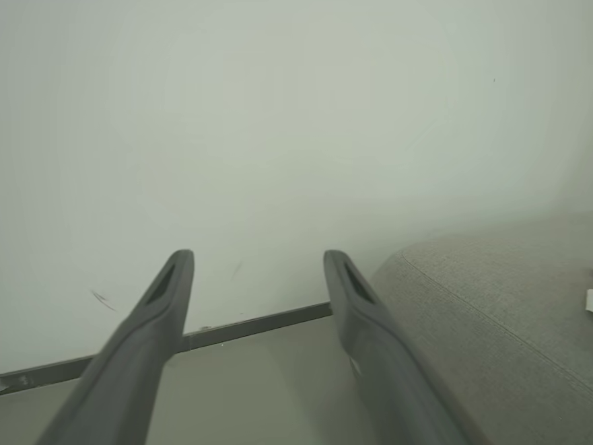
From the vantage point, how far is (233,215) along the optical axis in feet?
2.040

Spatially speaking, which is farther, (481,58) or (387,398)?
(481,58)

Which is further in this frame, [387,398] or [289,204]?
[289,204]

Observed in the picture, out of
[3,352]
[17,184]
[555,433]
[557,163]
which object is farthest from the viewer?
[557,163]

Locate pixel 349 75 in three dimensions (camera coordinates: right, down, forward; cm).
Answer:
(9.5, -26.9, 61.1)

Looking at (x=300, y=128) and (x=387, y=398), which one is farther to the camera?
(x=300, y=128)

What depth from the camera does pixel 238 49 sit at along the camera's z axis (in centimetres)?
50.6

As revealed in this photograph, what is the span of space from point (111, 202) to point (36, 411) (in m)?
0.407

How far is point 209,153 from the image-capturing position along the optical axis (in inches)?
21.73

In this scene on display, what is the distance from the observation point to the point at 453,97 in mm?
745

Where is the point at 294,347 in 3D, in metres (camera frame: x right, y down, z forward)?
(-0.005, 0.297, 0.765)

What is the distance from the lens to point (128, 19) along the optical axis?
16.68 inches

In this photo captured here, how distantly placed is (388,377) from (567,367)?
0.402 metres

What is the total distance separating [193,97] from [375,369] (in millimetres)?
525

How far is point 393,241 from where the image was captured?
87.2 centimetres

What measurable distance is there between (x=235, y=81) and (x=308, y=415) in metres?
0.616

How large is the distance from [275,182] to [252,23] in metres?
0.265

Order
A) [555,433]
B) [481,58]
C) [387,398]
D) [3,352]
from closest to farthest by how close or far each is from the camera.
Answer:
[387,398] → [555,433] → [3,352] → [481,58]

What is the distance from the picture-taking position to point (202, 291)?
0.658 metres

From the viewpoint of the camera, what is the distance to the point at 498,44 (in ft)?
2.396

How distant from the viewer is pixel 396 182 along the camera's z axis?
2.584ft

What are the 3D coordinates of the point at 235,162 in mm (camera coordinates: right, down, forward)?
(-110, -107, 580)

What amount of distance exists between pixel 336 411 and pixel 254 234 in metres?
0.386
